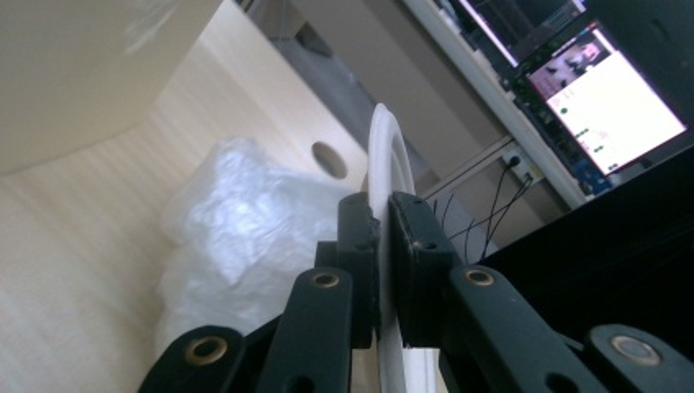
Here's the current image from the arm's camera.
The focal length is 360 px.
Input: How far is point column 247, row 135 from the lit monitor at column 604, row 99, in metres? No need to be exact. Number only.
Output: 1.67
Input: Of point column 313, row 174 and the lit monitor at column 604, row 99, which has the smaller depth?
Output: point column 313, row 174
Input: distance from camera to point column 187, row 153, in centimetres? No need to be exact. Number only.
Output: 25
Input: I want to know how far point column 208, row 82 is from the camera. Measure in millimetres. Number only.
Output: 311
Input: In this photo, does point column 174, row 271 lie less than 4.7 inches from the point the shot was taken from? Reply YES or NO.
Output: NO
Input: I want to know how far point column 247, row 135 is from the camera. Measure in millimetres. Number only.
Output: 307
